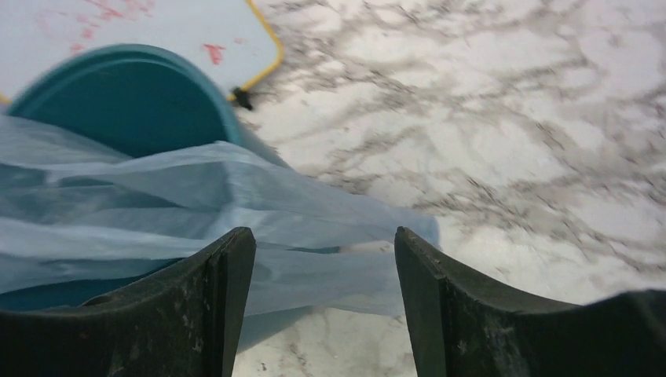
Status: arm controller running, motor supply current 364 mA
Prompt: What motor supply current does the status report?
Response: 364 mA

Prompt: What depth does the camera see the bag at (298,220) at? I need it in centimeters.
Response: 19.2 centimeters

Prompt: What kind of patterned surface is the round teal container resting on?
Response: A white and grey marble-patterned surface

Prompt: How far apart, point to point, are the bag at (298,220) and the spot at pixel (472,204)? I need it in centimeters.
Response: 28.1 centimeters

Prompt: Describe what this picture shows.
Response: Two dark gripper jaws are near a thin, translucent pale-blue sheet or bag draped over a round teal container on a marble-patterned surface, with a white board with red marks and a yellow edge behind it.

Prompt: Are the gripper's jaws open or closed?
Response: The gripper's jaws are open.

